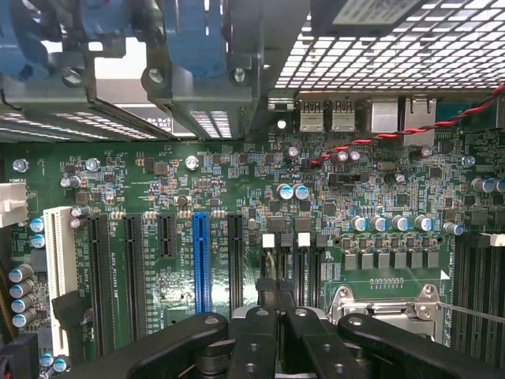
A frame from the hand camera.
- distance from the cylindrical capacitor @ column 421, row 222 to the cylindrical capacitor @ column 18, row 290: 24.4 cm
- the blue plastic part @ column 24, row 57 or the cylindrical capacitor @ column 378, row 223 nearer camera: the blue plastic part
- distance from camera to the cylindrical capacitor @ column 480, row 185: 19.0 cm
